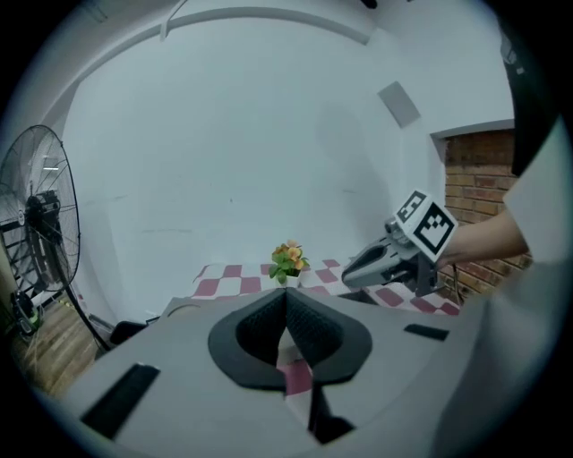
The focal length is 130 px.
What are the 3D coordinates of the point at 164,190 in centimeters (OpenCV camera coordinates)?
(-44.2, -13.4, 38.1)

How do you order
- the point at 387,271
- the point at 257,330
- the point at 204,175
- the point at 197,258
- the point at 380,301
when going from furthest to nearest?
the point at 197,258 > the point at 204,175 > the point at 380,301 > the point at 387,271 > the point at 257,330

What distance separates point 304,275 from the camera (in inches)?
18.08

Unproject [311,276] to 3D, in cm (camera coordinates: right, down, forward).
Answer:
(8.7, 17.3, 45.5)

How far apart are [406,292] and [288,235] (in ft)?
1.551

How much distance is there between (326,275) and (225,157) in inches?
21.64

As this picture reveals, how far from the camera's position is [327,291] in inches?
14.98

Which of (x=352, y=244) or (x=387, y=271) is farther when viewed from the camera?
(x=352, y=244)

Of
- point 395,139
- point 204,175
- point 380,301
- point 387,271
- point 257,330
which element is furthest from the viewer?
point 395,139

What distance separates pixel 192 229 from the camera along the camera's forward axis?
0.438 m

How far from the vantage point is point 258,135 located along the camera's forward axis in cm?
41.5

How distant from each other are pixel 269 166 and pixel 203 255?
414mm

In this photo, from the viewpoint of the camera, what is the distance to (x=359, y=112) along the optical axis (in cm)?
45.4

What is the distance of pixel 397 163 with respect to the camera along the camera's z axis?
54.4cm

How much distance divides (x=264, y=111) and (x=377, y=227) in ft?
2.316

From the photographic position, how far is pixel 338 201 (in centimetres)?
52.9

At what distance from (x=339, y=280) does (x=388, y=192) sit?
498 mm

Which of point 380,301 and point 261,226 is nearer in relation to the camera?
point 380,301

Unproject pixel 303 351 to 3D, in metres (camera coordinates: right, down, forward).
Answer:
(0.013, 0.092, 0.079)

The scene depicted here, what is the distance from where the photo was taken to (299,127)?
1.420ft

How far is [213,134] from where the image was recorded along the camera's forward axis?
37.9 cm

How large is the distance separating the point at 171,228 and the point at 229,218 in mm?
233

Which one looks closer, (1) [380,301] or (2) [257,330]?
(2) [257,330]
